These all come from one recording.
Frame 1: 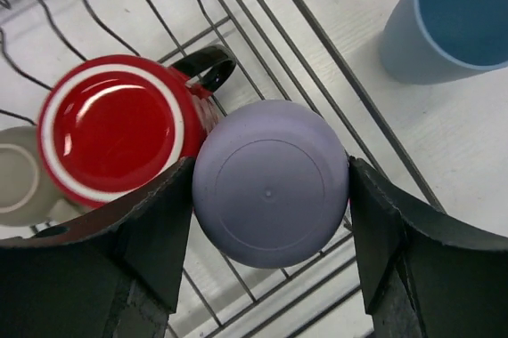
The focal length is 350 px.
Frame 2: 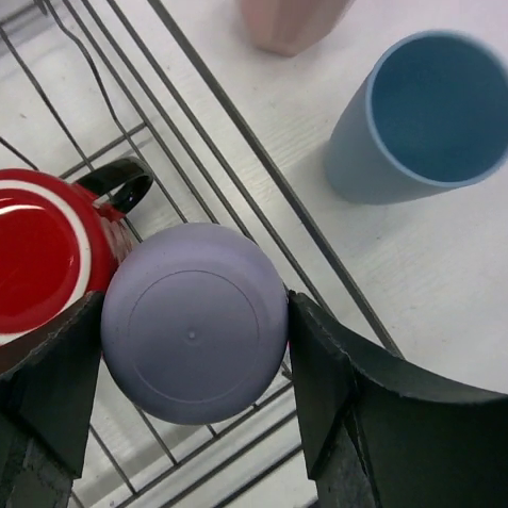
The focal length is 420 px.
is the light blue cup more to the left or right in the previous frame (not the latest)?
right
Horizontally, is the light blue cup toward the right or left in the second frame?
right
